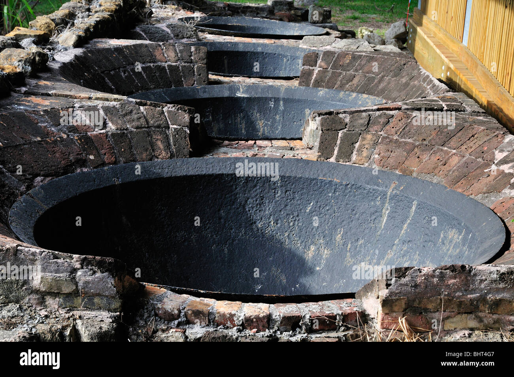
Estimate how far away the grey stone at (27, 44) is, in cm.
517.6
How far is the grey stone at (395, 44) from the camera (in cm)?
1104.7
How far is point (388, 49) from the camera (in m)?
6.66
